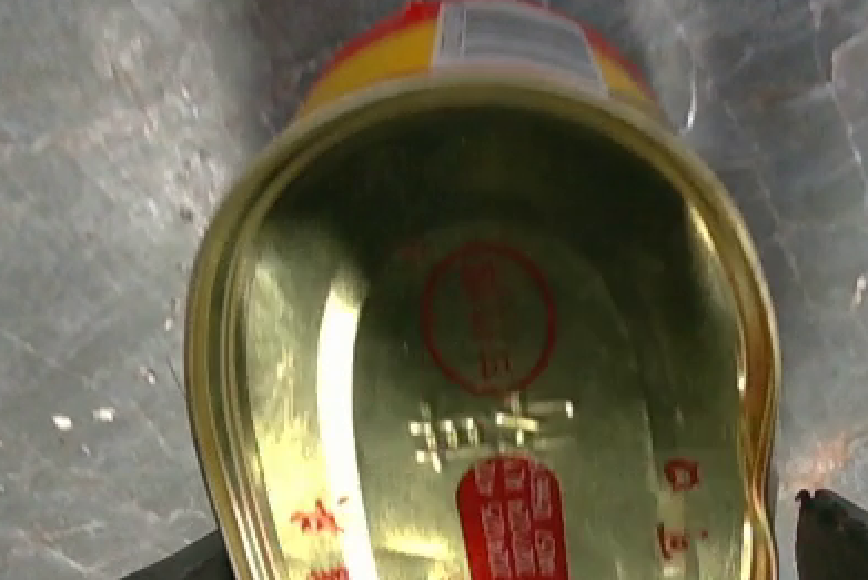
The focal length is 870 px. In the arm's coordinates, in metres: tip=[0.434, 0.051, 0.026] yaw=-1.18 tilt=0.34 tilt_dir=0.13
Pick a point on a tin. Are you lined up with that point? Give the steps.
Tin: at (485, 341)
Where the gripper would land: (555, 520)
Gap right in the image ≈ -0.010 m
Gap up in the image ≈ 0.051 m
Image right, in the arm's axes = (cos(yaw), sin(yaw)) = (cos(-1.18), sin(-1.18)) = (0.381, -0.925)
Image up, in the arm's axes = (-sin(yaw), cos(yaw)) = (0.925, 0.381)
Move = gap right · image right + gap up · image up = -0.010 · (0.381, -0.925) + 0.051 · (0.925, 0.381) = (0.043, 0.029) m
Target = tip + move = (0.434, 0.051) + (0.043, 0.029) = (0.477, 0.080) m
Length of the move = √(0.043² + 0.029²) = 0.052 m
Lined up (within 0.02 m)? 0.052 ≥ 0.02, so no
